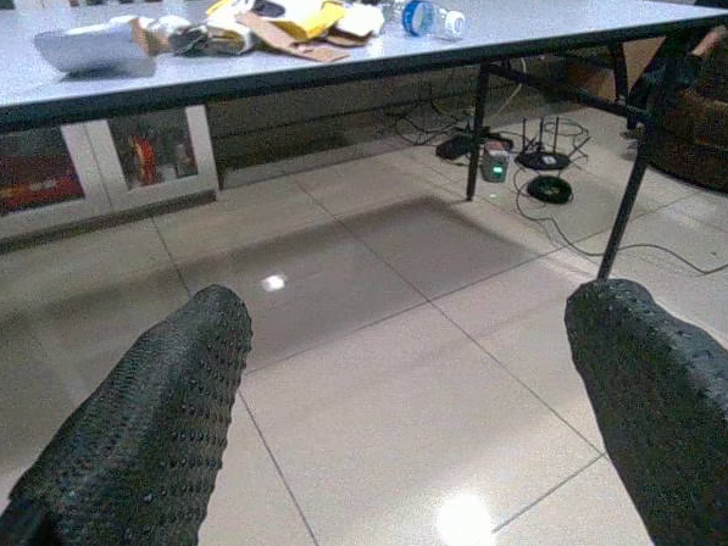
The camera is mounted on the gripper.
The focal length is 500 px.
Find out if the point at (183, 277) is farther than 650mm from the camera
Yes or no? Yes.
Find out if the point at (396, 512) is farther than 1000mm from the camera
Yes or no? No.
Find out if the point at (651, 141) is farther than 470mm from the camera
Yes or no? Yes.
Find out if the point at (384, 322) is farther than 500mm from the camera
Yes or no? Yes.
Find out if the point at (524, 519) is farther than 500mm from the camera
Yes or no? Yes.
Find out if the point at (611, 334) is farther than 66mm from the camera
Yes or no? Yes.
